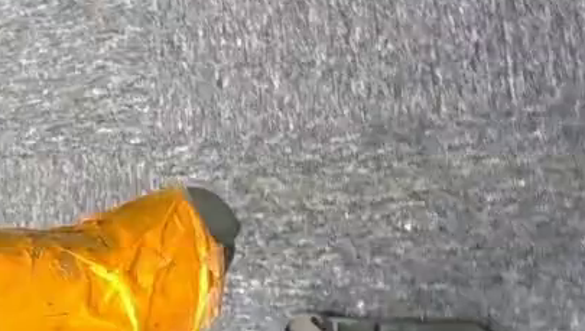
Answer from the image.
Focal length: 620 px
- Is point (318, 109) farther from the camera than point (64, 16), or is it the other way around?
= point (64, 16)
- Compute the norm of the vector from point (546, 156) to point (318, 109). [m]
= 0.202
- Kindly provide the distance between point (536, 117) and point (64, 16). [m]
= 0.552
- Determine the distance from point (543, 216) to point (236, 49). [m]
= 0.326
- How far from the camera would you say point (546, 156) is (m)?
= 0.526
